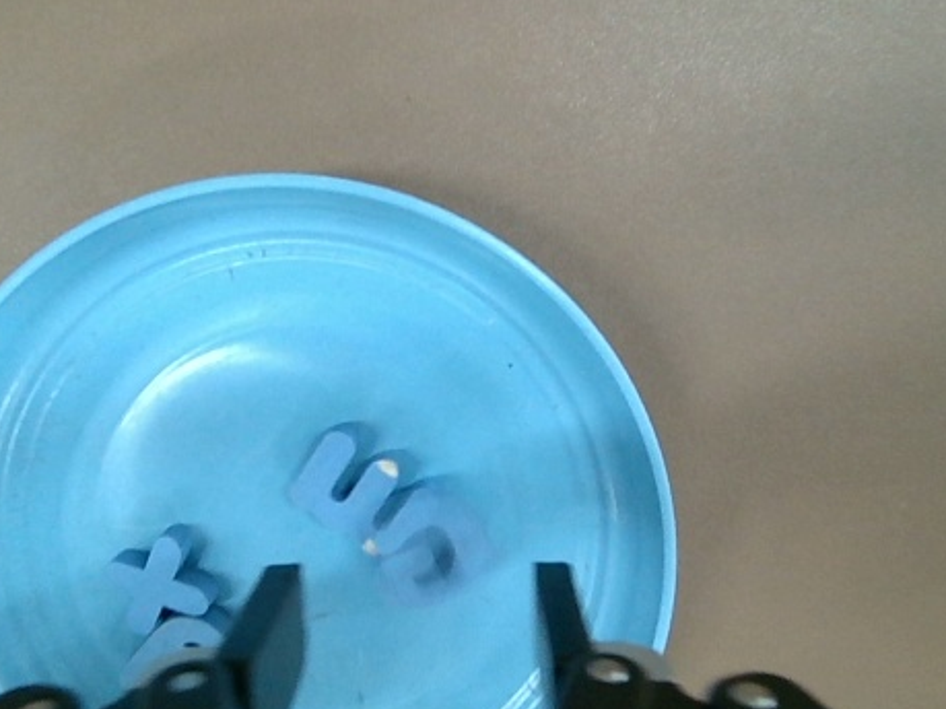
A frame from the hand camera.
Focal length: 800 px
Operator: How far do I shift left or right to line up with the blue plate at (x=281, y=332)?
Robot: Left 3.9 centimeters
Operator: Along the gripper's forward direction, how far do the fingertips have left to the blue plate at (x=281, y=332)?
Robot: About 5.8 centimeters
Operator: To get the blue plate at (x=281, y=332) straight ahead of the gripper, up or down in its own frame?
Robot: Up
